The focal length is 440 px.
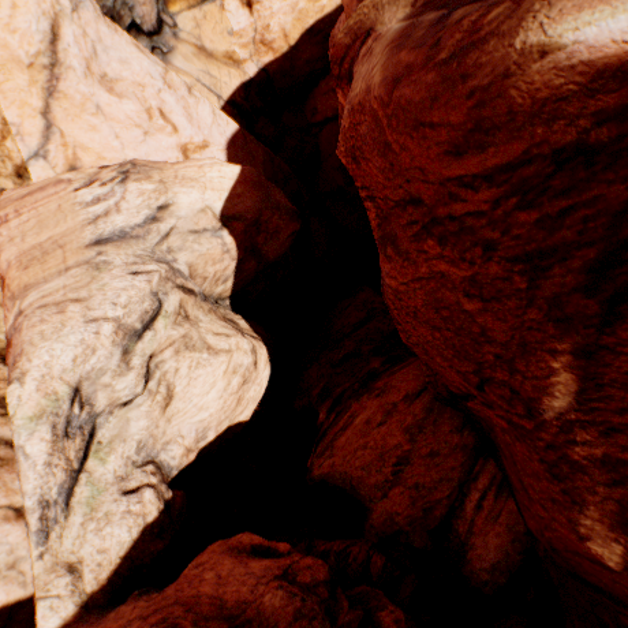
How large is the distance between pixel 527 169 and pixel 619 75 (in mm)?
1136

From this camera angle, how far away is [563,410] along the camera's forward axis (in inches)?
206

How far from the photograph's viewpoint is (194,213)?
33.8ft

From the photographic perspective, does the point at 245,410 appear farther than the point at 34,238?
Yes

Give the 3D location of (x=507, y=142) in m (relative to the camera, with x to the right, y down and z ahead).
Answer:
(2.01, -1.79, 4.59)

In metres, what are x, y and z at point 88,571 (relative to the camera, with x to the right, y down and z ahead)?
(-3.74, 4.24, 7.16)

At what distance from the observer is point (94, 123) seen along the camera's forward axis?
12584 mm

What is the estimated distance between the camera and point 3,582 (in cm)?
700

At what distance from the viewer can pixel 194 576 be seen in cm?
716

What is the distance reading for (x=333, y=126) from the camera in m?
23.8

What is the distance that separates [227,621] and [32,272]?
23.7 ft

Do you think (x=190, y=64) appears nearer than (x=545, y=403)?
No

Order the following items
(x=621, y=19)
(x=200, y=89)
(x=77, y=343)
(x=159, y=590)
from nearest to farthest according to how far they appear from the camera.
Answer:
(x=621, y=19) < (x=159, y=590) < (x=77, y=343) < (x=200, y=89)

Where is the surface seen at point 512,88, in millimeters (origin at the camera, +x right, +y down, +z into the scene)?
(1838, -2097, 4075)

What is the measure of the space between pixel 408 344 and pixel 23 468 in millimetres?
6912

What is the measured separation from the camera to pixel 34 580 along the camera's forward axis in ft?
21.9

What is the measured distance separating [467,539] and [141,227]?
35.2 feet

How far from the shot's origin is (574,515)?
567cm

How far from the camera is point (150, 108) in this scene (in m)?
13.6

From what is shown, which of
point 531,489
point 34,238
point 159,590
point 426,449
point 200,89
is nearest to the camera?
point 531,489

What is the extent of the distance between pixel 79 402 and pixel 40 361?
1.05 m

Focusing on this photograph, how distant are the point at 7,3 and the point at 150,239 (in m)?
7.70

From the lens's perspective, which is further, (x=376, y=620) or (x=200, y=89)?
(x=200, y=89)
